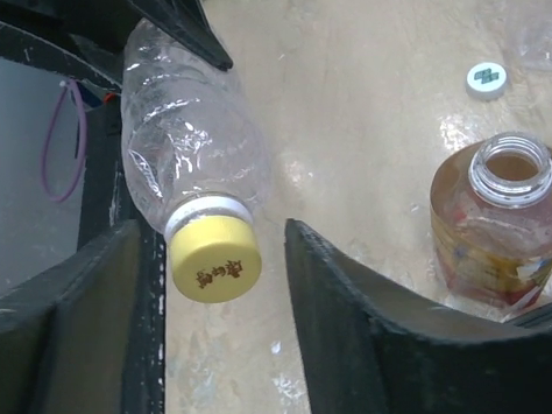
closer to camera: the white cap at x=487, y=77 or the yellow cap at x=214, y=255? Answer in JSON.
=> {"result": "yellow cap"}
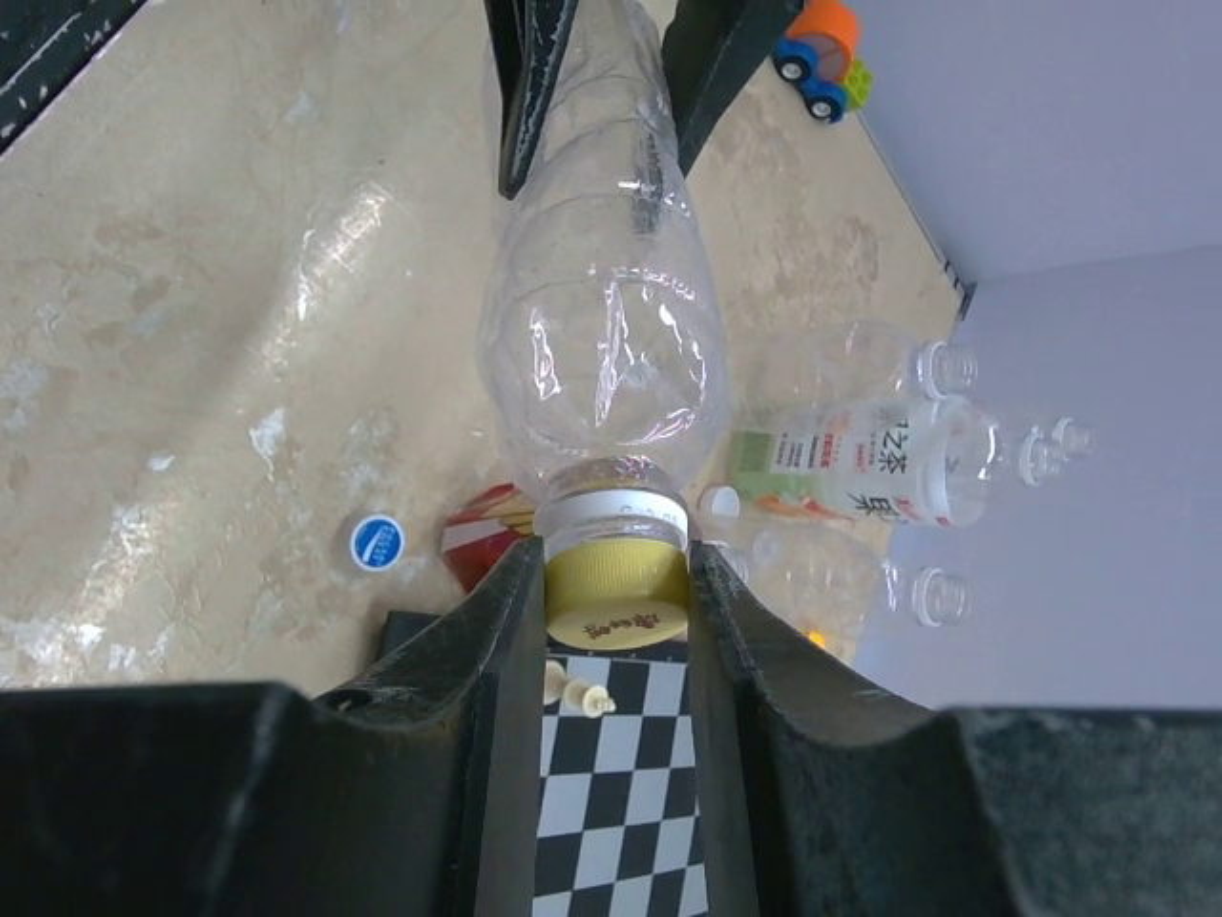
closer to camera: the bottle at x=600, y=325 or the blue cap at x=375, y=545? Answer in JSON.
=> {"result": "bottle"}
